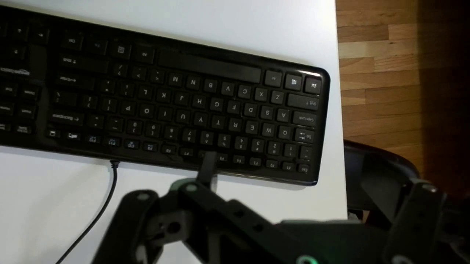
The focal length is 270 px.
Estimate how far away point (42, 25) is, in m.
0.271
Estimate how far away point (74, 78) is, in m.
0.274
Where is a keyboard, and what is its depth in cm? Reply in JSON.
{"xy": [116, 94], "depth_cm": 28.2}
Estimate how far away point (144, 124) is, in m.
0.286
